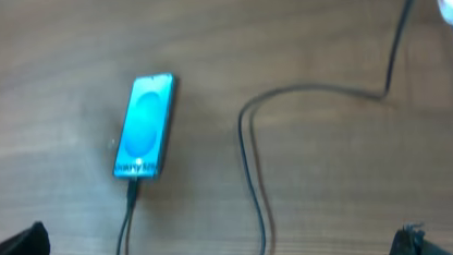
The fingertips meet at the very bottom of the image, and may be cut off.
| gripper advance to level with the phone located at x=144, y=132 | 33.7 centimetres. |
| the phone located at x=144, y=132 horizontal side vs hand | Left. |
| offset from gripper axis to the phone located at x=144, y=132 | Left: 10.1 centimetres, down: 13.8 centimetres. |
